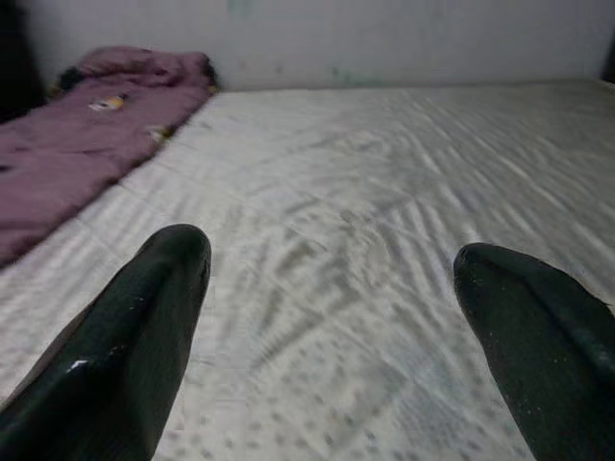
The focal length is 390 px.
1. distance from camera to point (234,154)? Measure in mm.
781 millimetres.
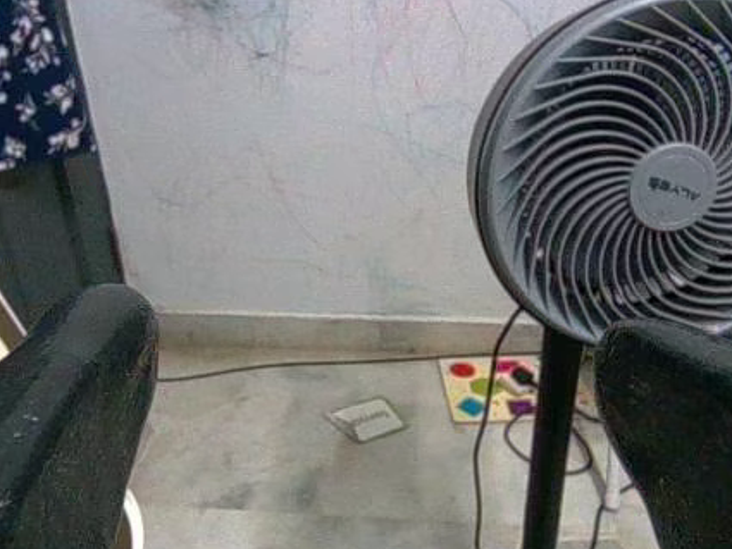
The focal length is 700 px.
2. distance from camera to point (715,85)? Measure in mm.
478 millimetres.
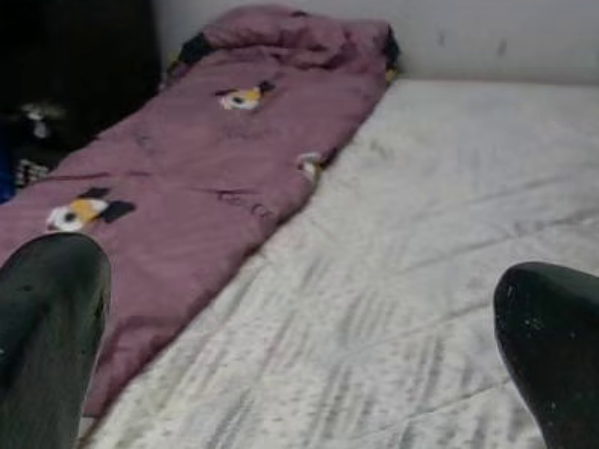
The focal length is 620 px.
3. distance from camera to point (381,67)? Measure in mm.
1218 millimetres.
